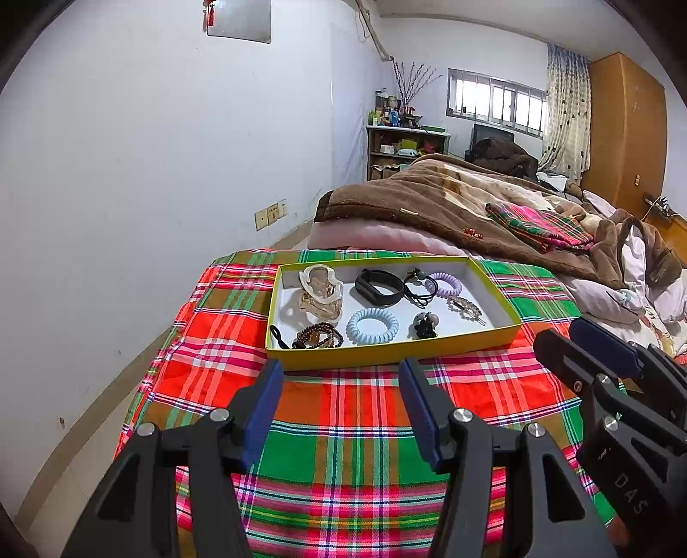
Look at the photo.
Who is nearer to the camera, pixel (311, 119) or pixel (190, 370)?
pixel (190, 370)

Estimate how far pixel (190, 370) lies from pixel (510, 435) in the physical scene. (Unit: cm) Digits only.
27.5

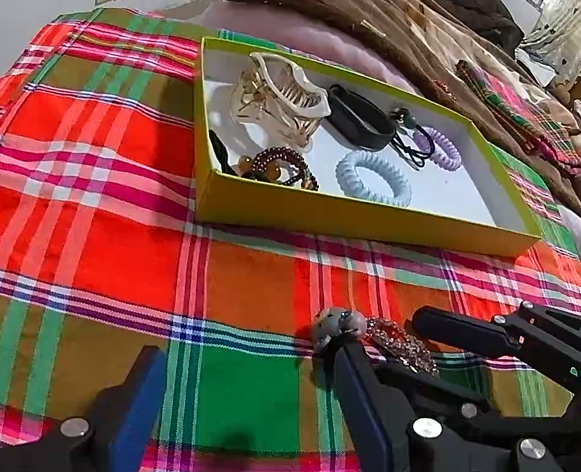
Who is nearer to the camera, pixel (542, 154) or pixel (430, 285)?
pixel (430, 285)

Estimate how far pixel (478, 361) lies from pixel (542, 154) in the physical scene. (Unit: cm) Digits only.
68.1

